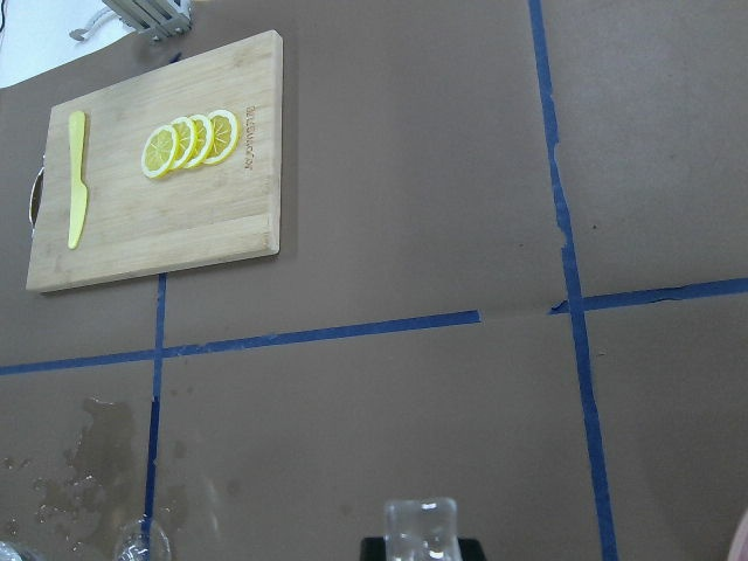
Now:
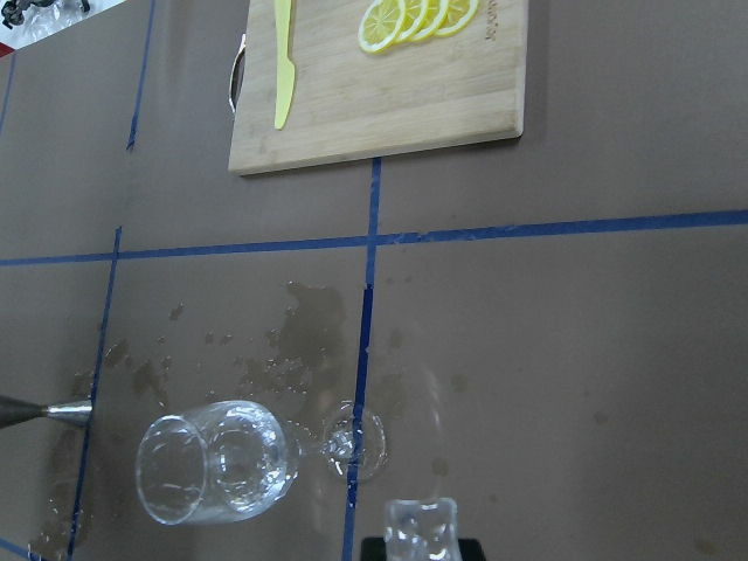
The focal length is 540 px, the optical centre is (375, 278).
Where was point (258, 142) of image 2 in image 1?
[54, 261]
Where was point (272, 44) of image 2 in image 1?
[68, 167]
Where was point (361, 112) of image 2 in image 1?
[144, 233]
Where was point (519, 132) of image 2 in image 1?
[275, 250]
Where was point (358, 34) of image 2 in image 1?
[141, 160]
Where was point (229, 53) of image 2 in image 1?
[30, 174]
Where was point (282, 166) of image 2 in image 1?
[76, 284]
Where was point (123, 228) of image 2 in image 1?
out of view
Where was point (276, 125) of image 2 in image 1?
[70, 245]
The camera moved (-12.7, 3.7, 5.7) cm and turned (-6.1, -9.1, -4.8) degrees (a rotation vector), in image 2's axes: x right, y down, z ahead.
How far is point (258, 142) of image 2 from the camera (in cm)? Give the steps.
Match in image 1: (54, 261)
Lens distortion: small
Corrected for the turn = (54, 261) rotated by (6.1, 9.1, 4.8) degrees = (163, 185)
Disparity in x = 163 − 258 = -95 px
Pixels from centre = 163 − 375 = -212 px
Depth = (focal length × move right − pixels from centre × move ahead) / disparity = (540 × (-12.7) − (-212) × 5.7) / (-95) = (-6858 − (-1208.4)) / (-95) = -5649.6 / (-95) = 59.5 cm
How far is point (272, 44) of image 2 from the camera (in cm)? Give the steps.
Match in image 1: (68, 167)
Lens distortion: small
Corrected for the turn = (68, 167) rotated by (6.1, 9.1, 4.8) degrees = (178, 95)
Disparity in x = 178 − 272 = -94 px
Pixels from centre = 178 − 375 = -197 px
Depth = (focal length × move right − pixels from centre × move ahead) / disparity = (540 × (-12.7) − (-197) × 5.7) / (-94) = (-6858 − (-1122.9)) / (-94) = -5735.1 / (-94) = 61.0 cm
